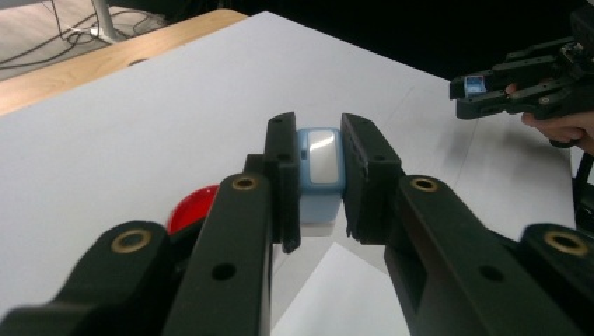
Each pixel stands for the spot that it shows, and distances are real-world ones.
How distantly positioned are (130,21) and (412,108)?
194.5 centimetres

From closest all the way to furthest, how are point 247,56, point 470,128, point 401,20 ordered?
point 470,128, point 247,56, point 401,20

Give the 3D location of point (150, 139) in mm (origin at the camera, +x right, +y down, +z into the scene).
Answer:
(-138, -27, 285)

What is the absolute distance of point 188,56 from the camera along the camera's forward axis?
39.9 cm

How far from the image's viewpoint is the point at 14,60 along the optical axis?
4.535 feet

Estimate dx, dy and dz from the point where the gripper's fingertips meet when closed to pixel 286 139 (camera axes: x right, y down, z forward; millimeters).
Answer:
(-8, -5, -9)

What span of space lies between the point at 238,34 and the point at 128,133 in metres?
0.261

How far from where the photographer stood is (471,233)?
2.44 inches

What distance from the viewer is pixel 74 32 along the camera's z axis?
1.624 meters

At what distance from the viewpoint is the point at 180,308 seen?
46 mm

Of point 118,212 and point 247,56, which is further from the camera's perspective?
point 247,56

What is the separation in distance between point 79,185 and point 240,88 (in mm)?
196

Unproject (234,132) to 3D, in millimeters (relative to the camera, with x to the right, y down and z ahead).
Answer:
(-63, -36, 308)

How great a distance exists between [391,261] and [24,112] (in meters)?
0.357

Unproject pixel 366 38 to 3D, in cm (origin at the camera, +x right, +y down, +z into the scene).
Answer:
(15.6, -29.3, 68.4)

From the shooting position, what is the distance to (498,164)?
1.079ft

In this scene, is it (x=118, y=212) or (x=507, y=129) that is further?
(x=507, y=129)

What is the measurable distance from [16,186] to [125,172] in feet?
0.247

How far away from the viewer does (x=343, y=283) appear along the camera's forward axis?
213 millimetres

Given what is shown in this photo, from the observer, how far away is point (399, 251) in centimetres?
8.2

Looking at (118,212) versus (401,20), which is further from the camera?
(401,20)

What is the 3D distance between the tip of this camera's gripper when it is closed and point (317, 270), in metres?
0.135

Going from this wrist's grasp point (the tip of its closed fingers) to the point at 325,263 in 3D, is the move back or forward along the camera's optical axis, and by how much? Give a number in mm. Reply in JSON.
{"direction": "forward", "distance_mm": 114}

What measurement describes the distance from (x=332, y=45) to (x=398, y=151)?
0.249 m

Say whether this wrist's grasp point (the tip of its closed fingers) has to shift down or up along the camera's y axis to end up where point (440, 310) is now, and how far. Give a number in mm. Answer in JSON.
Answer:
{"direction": "down", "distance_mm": 32}

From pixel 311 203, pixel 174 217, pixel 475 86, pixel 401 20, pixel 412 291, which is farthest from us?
pixel 401 20

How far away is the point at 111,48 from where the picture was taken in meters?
0.427
